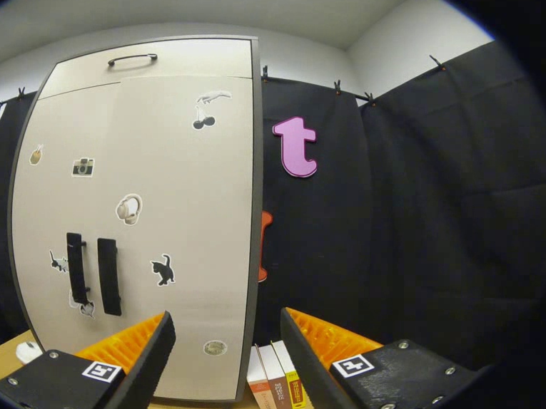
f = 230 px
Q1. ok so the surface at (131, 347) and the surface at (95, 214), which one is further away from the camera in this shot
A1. I'd go with the surface at (95, 214).

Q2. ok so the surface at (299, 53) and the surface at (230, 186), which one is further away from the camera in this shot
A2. I'd go with the surface at (299, 53).

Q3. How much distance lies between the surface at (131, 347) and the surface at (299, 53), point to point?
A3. I get 1774 millimeters.

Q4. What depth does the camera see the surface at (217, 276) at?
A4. That's 343 millimeters.

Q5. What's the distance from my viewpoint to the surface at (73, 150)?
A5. 279 millimeters, roughly.

